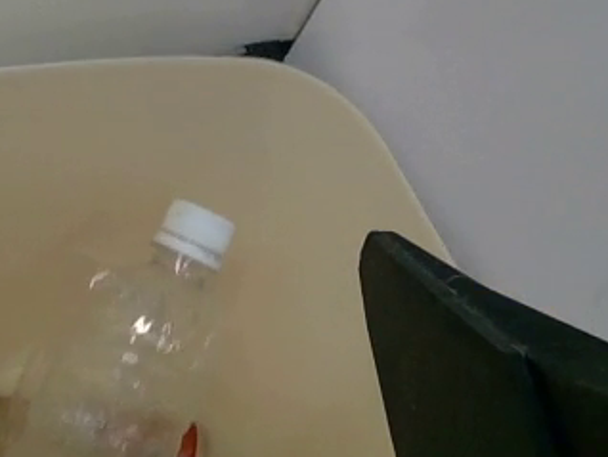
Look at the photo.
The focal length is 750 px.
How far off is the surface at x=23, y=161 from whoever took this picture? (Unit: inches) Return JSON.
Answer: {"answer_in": 10.9}
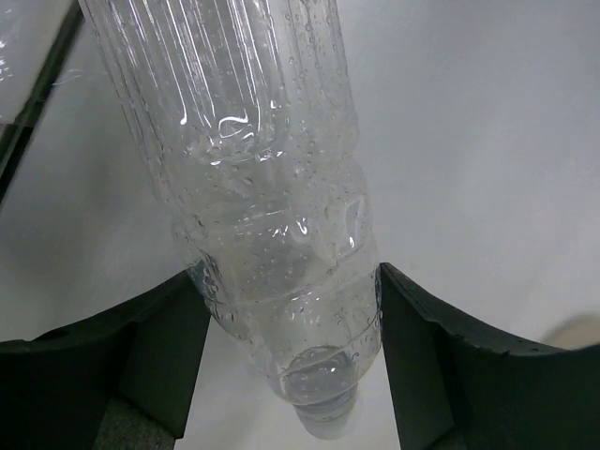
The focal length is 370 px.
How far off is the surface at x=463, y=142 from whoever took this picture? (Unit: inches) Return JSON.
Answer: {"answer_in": 7.7}
